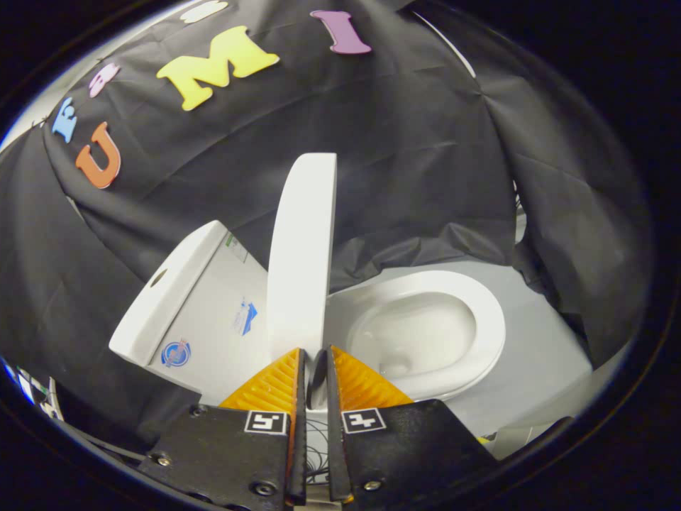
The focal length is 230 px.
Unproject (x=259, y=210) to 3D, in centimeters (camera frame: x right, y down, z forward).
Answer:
(-33.1, -21.7, 89.3)

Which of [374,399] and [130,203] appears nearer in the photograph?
[374,399]

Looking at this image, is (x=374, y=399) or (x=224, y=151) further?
(x=224, y=151)

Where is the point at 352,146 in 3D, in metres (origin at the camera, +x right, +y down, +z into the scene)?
(0.057, -0.464, 0.762)

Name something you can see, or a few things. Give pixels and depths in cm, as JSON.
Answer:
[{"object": "tank", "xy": [187, 312], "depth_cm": 28.2}]

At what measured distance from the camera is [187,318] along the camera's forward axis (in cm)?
27.8

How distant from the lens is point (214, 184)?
2.478 feet

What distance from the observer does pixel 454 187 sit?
0.86 metres

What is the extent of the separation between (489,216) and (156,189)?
1.46m

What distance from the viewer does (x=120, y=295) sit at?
71.9 cm

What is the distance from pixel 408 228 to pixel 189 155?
1.00m

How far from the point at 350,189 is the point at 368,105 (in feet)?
1.33

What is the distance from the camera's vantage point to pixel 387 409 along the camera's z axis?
65mm

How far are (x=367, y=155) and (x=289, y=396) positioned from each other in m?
0.89

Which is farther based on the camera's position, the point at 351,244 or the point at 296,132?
the point at 351,244

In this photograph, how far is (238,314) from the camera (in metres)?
0.39

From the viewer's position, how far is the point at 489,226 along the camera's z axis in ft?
2.90

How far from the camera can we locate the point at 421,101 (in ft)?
1.99
